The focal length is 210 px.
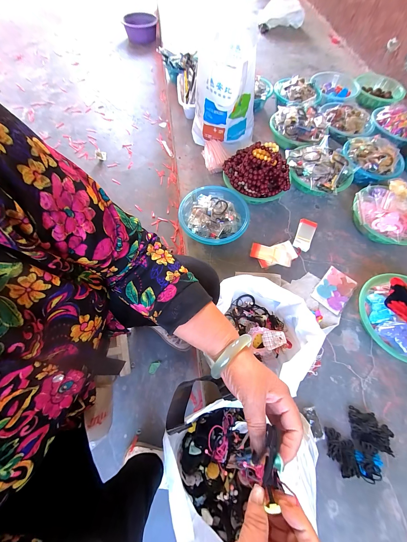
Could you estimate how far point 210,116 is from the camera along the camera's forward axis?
0.794m

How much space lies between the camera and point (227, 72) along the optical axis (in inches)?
24.75

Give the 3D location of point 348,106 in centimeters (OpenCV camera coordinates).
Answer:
(62.0, -70.7, 90.3)

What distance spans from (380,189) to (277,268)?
469mm

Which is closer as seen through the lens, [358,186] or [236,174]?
[236,174]

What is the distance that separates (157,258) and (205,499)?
0.462 m

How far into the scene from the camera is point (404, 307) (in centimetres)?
49.5

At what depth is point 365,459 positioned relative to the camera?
469 millimetres

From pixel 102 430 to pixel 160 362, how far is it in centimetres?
27.9

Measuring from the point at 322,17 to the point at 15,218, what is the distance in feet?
7.166

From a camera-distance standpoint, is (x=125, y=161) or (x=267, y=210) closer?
(x=267, y=210)

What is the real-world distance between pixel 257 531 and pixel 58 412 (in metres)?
0.233

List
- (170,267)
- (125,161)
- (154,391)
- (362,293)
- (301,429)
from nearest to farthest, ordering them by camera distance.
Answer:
(301,429) < (170,267) < (362,293) < (154,391) < (125,161)

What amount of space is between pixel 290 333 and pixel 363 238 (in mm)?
477

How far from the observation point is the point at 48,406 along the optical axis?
0.751ft

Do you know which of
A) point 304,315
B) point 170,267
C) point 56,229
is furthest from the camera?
point 304,315

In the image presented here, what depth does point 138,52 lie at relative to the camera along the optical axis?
5.996ft

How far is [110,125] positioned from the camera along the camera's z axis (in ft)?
4.313

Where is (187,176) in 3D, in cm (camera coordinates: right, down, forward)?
(-6.5, -38.6, 85.8)

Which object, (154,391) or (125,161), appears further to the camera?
(125,161)

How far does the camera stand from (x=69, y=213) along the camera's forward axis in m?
0.211

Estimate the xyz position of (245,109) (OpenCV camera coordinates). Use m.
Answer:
(0.154, -0.600, 0.782)

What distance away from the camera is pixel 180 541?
276 millimetres
